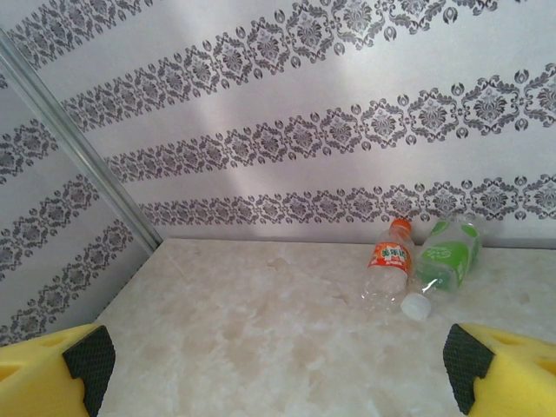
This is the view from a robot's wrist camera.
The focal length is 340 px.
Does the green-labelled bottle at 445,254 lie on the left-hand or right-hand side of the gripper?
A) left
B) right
B
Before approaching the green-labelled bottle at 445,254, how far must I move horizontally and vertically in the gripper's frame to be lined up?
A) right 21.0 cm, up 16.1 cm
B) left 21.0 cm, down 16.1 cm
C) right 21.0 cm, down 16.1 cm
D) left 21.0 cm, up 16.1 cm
C
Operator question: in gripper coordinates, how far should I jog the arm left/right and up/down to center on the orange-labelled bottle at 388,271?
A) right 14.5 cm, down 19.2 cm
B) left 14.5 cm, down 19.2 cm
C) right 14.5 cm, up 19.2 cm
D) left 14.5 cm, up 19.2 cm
A
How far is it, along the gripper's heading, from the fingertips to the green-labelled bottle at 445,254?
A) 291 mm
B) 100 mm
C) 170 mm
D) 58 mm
A
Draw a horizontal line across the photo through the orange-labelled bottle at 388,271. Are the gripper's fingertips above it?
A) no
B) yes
A
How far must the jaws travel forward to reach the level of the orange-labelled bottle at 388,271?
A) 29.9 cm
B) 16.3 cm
A
